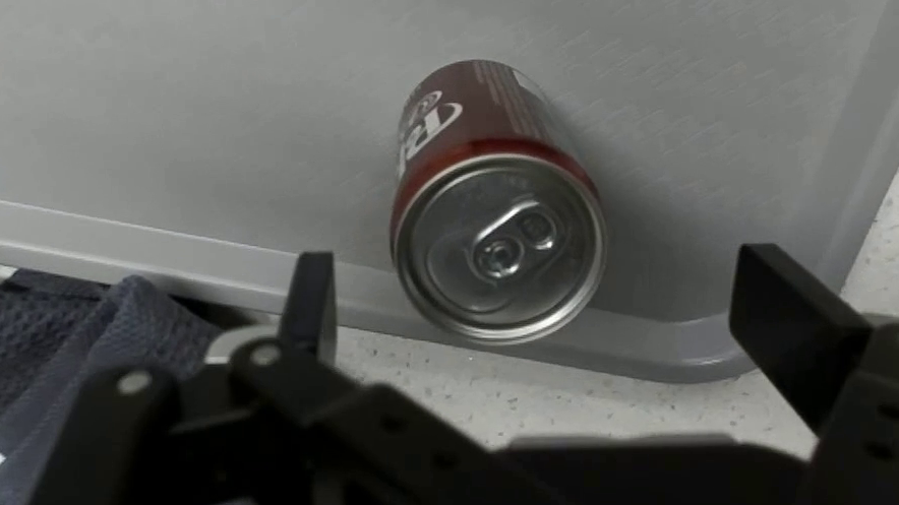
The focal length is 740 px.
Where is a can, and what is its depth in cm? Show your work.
Pixel: (498, 221)
Endpoints: (394, 202), (599, 202)
Span in the image = 599 − 394 = 205 px
True span ≈ 5.1 cm
Depth = focal length × true span ÷ span in the image = 740 × 5.1 ÷ 205 = 18.4 cm
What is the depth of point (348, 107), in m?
0.283
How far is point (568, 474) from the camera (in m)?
0.089
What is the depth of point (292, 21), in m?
0.272
